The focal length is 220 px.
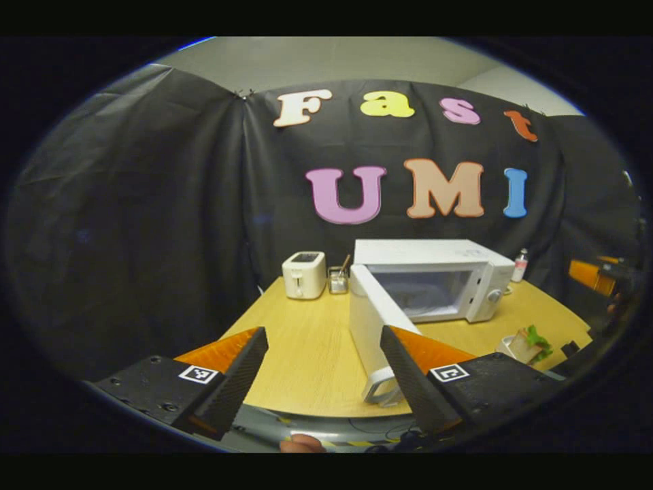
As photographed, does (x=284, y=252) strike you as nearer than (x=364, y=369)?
No

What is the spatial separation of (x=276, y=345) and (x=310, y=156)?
788 millimetres

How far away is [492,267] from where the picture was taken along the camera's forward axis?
1.349 ft

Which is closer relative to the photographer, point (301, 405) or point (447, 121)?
point (301, 405)

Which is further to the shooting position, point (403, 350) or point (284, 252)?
point (284, 252)

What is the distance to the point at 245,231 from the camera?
3.204ft

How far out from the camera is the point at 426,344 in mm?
105

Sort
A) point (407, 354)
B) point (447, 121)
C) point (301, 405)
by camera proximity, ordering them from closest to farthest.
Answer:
point (407, 354) → point (301, 405) → point (447, 121)

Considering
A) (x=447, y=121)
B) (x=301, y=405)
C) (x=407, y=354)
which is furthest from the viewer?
(x=447, y=121)

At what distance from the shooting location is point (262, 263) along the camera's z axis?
3.346 ft

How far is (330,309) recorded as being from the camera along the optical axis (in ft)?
2.290

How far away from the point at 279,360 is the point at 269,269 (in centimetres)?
62.6

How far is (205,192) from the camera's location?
2.429 feet

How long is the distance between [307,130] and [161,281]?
33.91 inches

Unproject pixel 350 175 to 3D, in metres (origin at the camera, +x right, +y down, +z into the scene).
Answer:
(0.097, -0.319, 0.831)

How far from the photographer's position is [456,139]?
679 millimetres

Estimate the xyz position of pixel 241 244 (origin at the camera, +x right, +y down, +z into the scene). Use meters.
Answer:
(-0.397, -0.003, 0.957)

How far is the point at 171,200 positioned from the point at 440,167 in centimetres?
102.3

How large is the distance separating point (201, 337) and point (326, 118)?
1159 millimetres

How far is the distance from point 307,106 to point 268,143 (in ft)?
0.842

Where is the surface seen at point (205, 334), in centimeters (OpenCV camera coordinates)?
(-51.0, 42.4, 73.7)

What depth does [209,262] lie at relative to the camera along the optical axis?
783 millimetres

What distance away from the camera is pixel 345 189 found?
852 millimetres
